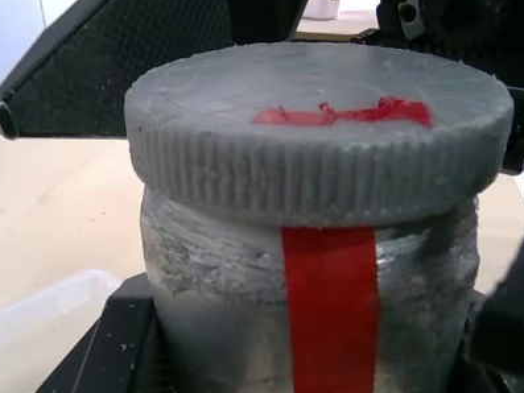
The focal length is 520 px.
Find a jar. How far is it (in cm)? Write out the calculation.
Position in the image: (313, 380)
Edge pixels: (156, 303), (467, 303)
Size in pixels = 467 - 156 = 311 px
Real size: about 4.0 cm
Depth = focal length * real size / size in pixels = 520 * 4.0 / 311 = 6.7 cm
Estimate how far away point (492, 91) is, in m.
0.064
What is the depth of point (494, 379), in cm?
6.3
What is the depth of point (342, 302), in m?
0.058
